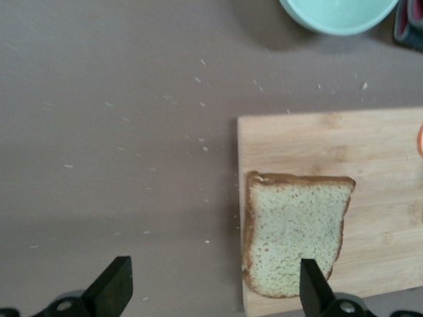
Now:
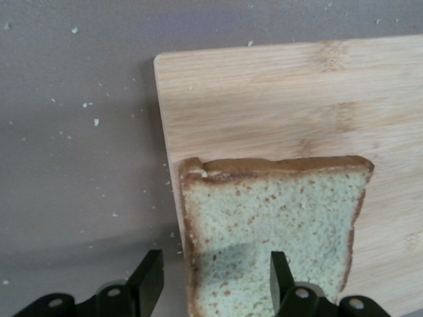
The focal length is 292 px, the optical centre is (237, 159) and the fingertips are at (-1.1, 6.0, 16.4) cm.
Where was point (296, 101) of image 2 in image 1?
[312, 144]
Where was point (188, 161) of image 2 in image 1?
[252, 172]
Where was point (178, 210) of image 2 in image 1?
[242, 200]
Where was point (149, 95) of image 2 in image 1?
[233, 137]
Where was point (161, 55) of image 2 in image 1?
[243, 117]
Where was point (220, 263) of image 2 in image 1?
[265, 231]
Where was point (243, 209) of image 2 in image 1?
[280, 201]
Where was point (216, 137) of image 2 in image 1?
[267, 160]
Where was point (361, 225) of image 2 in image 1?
[351, 222]
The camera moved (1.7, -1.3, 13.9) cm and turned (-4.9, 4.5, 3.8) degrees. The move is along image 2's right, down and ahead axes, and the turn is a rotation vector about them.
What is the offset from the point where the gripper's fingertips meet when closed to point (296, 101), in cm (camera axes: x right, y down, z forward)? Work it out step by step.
In image 1: (312, 144)
Lens distortion: small
Without the rotation = (312, 144) rotated by (4.9, -4.5, -3.8) degrees = (287, 115)
Shift in y = 115 − 101 = 14 px
Pixels from centre = 115 − 159 = -44 px
Depth = (focal length × move down − pixels from centre × move ahead) ÷ shift = (292 × (-1.3) − (-44) × 13.9) ÷ 14 = (-379.6 − (-611.6)) ÷ 14 = 232 ÷ 14 = 16.6 cm
Right of the camera = (x − centre x) × depth ÷ focal length = (296 − 237) × 16.6 ÷ 292 = 3.4 cm
Down from the camera = (y − centre y) × depth ÷ focal length = (101 − 159) × 16.6 ÷ 292 = -3.3 cm
From the fingertips = (right, down, depth) − fingertips = (3.4, -3.3, 16.6) − (-1.1, 6.0, 16.4) = (4.5, -9.3, 0.2) cm
Between the fingers? no
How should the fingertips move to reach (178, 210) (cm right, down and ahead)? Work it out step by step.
In image 1: (242, 200)
Lens distortion: small
Without the rotation = (242, 200) rotated by (4.9, -4.5, -3.8) degrees = (221, 175)
Shift in x = 221 − 178 = 43 px
Pixels from centre = 221 − 237 = -16 px
Depth = (focal length × move right − pixels from centre × move ahead) ÷ shift = (292 × 1.7 − (-16) × 13.9) ÷ 43 = (496.4 − (-222.4)) ÷ 43 = 718.8 ÷ 43 = 16.7 cm
Right of the camera = (x − centre x) × depth ÷ focal length = (178 − 237) × 16.7 ÷ 292 = -3.4 cm
Down from the camera = (y − centre y) × depth ÷ focal length = (210 − 159) × 16.7 ÷ 292 = 2.9 cm
From the fingertips = (right, down, depth) − fingertips = (-3.4, 2.9, 16.7) − (-1.1, 6.0, 16.4) = (-2.3, -3.1, 0.3) cm
Between the fingers? no
